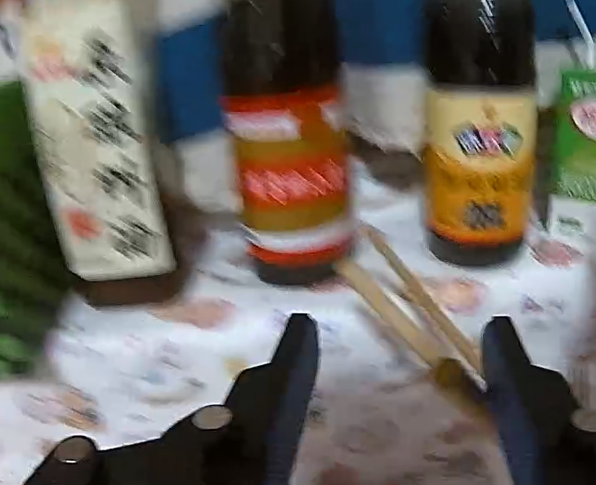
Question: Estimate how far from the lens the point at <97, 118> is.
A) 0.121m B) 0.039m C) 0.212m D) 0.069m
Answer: C

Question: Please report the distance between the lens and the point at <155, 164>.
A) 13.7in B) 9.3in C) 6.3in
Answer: B

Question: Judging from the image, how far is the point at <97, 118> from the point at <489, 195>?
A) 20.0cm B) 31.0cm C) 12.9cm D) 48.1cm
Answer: A

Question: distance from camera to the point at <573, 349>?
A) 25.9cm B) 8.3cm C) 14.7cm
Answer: A

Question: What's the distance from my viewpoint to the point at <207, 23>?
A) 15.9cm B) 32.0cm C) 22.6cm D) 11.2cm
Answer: C

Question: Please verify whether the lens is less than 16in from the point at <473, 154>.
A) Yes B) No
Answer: A

